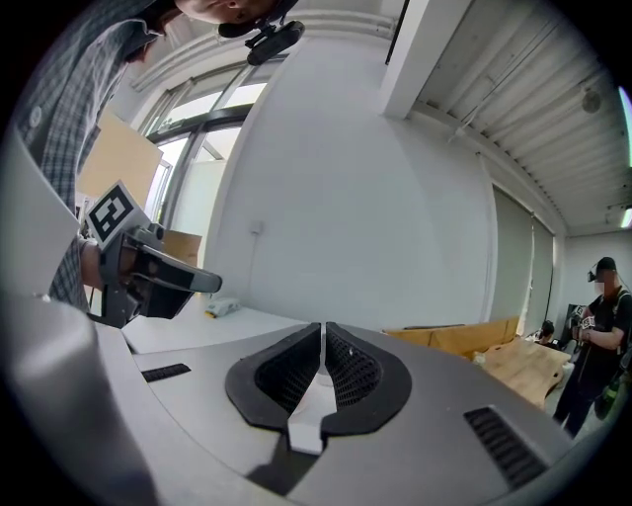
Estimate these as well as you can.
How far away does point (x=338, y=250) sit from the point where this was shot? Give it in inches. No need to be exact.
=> 36 in
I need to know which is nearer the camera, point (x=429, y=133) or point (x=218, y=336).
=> point (x=218, y=336)
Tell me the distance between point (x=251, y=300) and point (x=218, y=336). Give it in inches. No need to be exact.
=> 18 in
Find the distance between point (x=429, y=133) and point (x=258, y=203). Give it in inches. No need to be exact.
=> 62 in
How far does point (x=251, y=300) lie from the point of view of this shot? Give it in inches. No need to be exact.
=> 36 in
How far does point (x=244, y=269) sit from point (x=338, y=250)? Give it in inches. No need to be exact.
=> 25 in
